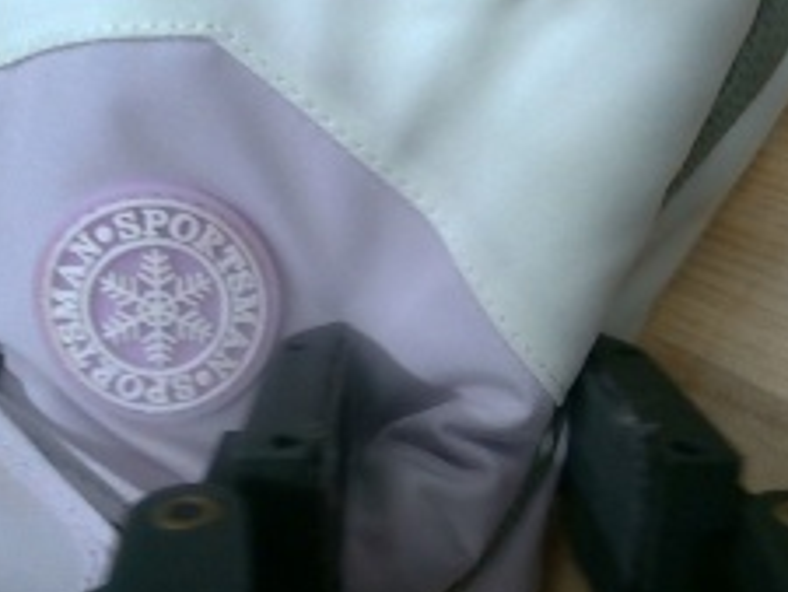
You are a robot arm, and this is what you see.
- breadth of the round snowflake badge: 2.9 centimetres.
